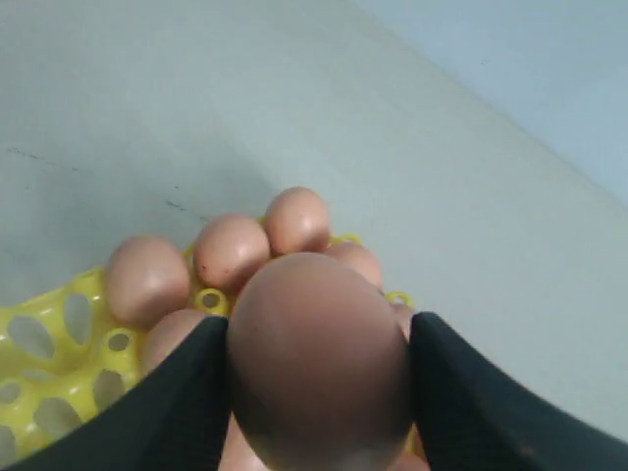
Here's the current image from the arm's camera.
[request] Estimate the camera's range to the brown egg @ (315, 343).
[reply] 9.7 cm.
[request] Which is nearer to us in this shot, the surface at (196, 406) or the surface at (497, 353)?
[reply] The surface at (196, 406).
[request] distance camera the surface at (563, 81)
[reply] 44.7 cm.
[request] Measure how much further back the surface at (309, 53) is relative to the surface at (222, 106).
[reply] 8.2 cm.
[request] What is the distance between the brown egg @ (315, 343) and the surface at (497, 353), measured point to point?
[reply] 25.9 cm.
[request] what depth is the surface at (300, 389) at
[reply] 9.4 cm.
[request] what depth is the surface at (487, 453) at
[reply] 7.1 cm.
